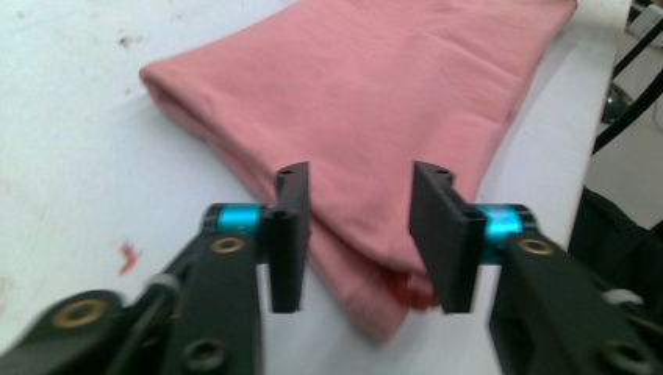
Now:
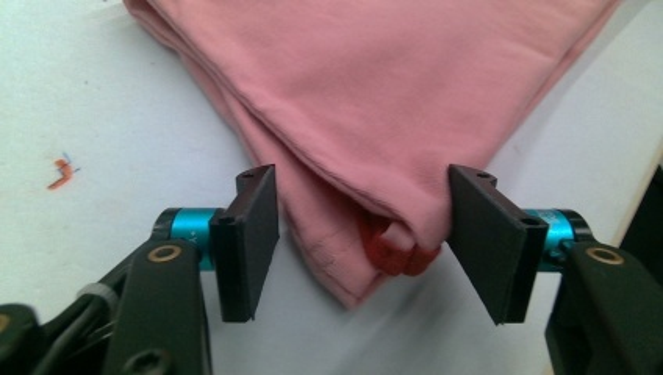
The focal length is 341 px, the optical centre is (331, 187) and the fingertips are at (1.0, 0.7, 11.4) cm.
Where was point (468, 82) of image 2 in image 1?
[443, 147]
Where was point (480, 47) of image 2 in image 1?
[446, 119]
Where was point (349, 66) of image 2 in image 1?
[356, 139]
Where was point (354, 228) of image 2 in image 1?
[377, 276]
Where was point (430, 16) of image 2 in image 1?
[407, 97]
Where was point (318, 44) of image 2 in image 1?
[326, 127]
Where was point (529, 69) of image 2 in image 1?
[484, 133]
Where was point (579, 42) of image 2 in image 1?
[514, 106]
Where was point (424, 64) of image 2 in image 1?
[410, 136]
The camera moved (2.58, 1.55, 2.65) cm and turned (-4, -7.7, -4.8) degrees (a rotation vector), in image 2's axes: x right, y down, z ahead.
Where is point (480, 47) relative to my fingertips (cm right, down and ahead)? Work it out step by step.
In image 1: (446, 119)
Lens distortion: small
Without the rotation = (446, 119) rotated by (4, 7.7, 4.8) degrees = (509, 102)
Disparity in y = 102 − 47 = 55 px
Pixels from centre = 102 − 187 = -85 px
Depth = (focal length × move down − pixels from centre × move ahead) ÷ disparity = (341 × 1.55 − (-85) × 2.65) ÷ 55 = (528.55 − (-225.25)) ÷ 55 = 753.8 ÷ 55 = 13.7 cm
Right of the camera = (x − centre x) × depth ÷ focal length = (480 − 331) × 13.7 ÷ 341 = 6.0 cm
Down from the camera = (y − centre y) × depth ÷ focal length = (47 − 187) × 13.7 ÷ 341 = -5.6 cm
Offset = (right, down, depth) − fingertips = (6.0, -5.6, 13.7) − (1.0, 0.7, 11.4) = (5.0, -6.3, 2.3) cm
Between the fingers? no
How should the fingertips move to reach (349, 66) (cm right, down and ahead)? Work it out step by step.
In image 1: (356, 139)
Lens distortion: small
Without the rotation = (356, 139) rotated by (4, 7.7, 4.8) degrees = (409, 118)
Disparity in x = 409 − 349 = 60 px
Pixels from centre = 409 − 331 = 78 px
Depth = (focal length × move right − pixels from centre × move ahead) ÷ disparity = (341 × 2.58 − 78 × 2.65) ÷ 60 = (879.78 − 206.7) ÷ 60 = 673.08 ÷ 60 = 11.2 cm
Right of the camera = (x − centre x) × depth ÷ focal length = (349 − 331) × 11.2 ÷ 341 = 0.6 cm
Down from the camera = (y − centre y) × depth ÷ focal length = (66 − 187) × 11.2 ÷ 341 = -4.0 cm
Offset = (right, down, depth) − fingertips = (0.6, -4.0, 11.2) − (1.0, 0.7, 11.4) = (-0.4, -4.7, -0.2) cm
Between the fingers? no
